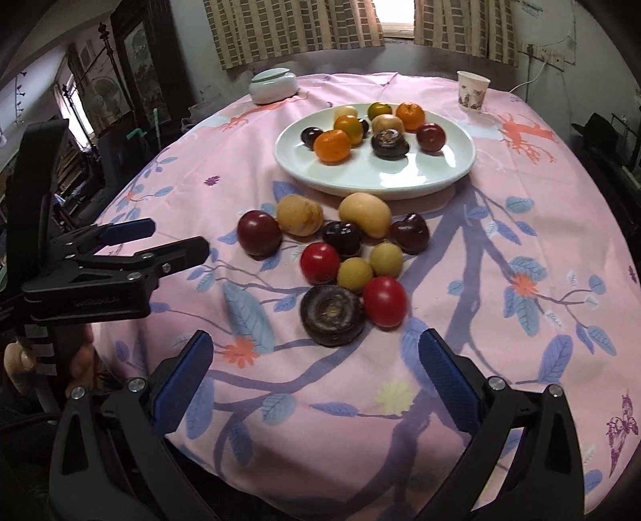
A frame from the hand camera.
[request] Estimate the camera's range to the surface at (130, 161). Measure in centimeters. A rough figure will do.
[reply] 149 centimeters.
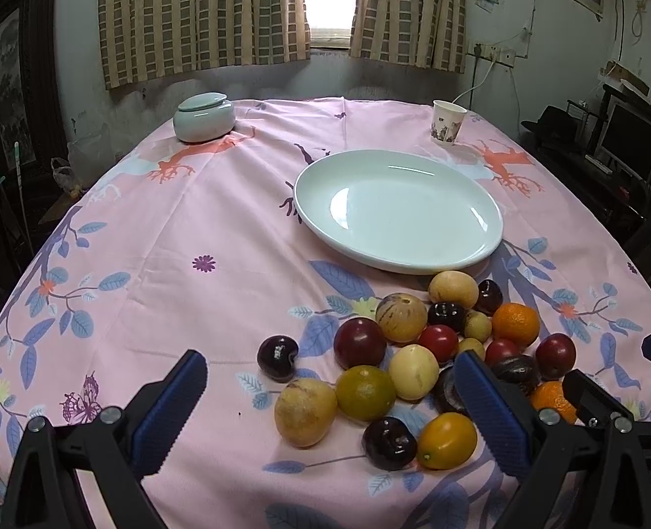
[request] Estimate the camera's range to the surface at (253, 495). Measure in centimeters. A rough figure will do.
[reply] 14 centimeters.
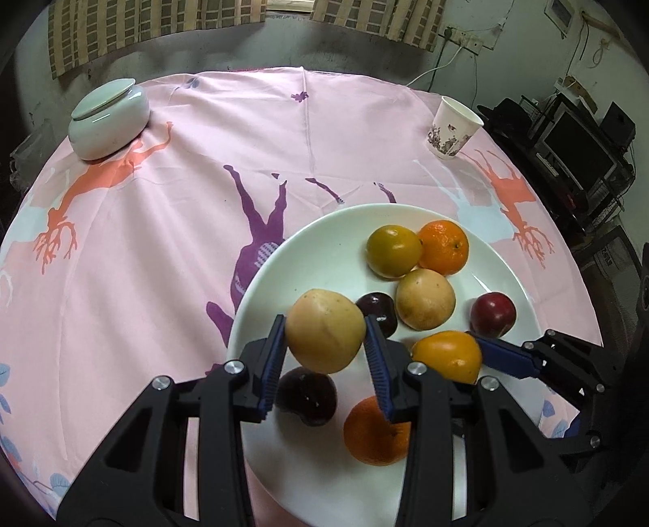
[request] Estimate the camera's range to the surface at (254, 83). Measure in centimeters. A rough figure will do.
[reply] 35 centimeters.
